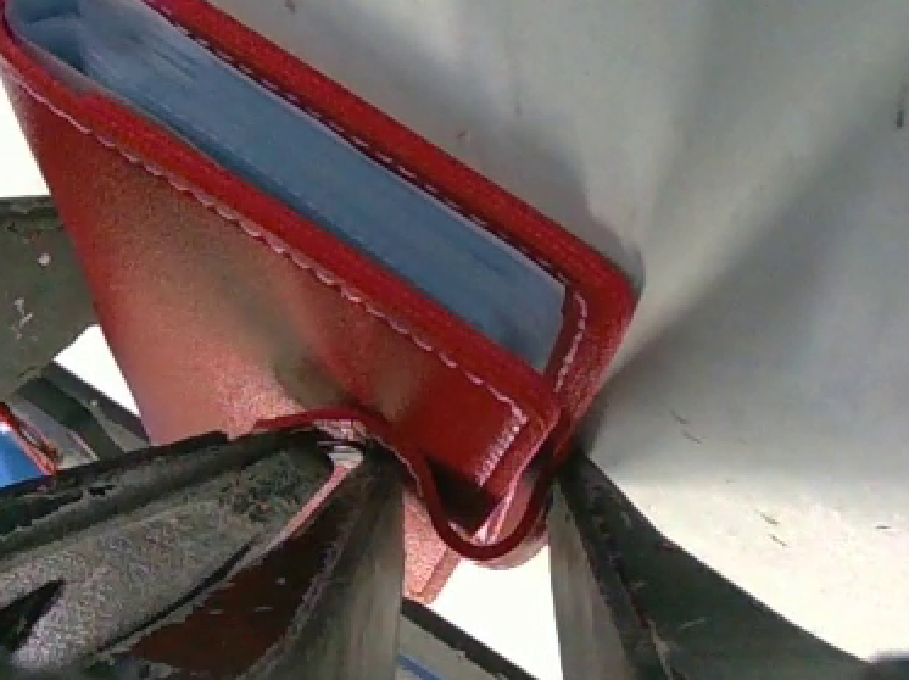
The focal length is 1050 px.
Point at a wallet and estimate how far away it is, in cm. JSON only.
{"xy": [332, 283], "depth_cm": 10.7}
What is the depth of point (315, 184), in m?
0.108
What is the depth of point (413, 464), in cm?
12.7
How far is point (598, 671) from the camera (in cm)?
8.9
